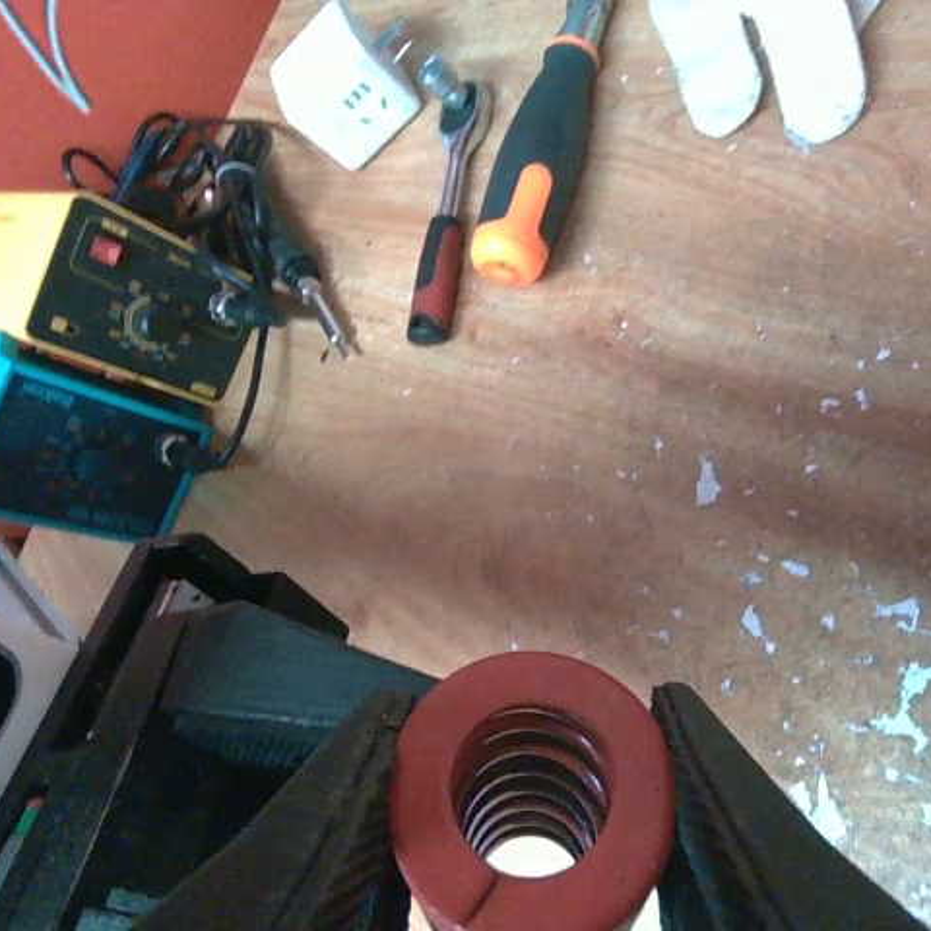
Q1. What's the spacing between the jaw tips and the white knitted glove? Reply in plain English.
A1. Roughly 28.1 centimeters.

